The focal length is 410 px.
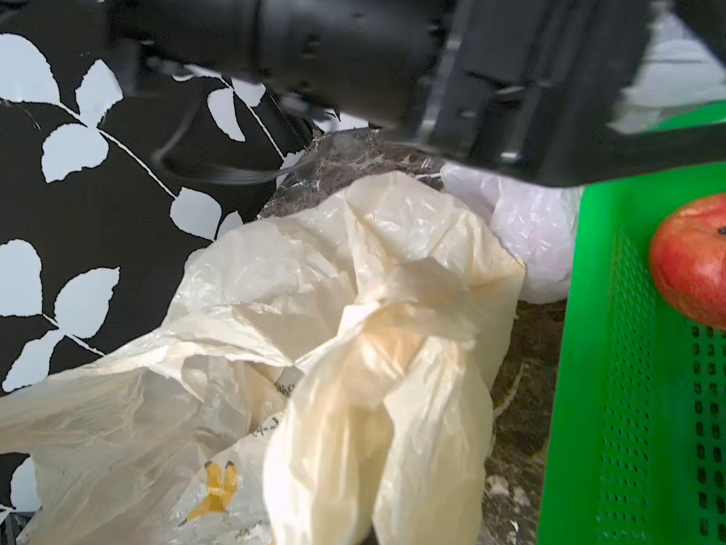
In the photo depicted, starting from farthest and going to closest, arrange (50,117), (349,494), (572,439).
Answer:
(50,117), (572,439), (349,494)

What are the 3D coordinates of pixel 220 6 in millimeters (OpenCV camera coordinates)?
(-43, -74, 114)

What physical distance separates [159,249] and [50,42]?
0.973ft

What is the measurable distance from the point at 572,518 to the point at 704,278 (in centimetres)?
14.3

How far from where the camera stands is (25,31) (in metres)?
0.455

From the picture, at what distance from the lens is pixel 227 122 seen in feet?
2.202

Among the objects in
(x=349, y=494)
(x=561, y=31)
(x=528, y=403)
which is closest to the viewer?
(x=349, y=494)

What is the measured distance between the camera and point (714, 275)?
0.762 feet

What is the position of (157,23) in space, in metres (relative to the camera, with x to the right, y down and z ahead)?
(-0.065, -0.073, 0.118)

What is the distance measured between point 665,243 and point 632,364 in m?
0.068

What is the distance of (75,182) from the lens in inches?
20.51

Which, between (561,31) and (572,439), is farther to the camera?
(572,439)

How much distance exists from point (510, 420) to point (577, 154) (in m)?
0.241

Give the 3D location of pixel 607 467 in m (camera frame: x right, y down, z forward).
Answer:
(0.110, 0.082, 0.201)

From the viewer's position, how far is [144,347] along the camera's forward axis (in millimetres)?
305

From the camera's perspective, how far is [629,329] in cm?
24.4

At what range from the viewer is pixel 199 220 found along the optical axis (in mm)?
661

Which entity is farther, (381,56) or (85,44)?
(85,44)

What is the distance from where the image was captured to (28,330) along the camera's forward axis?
50.8cm

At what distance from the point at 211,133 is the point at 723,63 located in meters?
0.670

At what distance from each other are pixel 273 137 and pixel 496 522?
0.660 meters

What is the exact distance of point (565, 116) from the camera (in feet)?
0.319
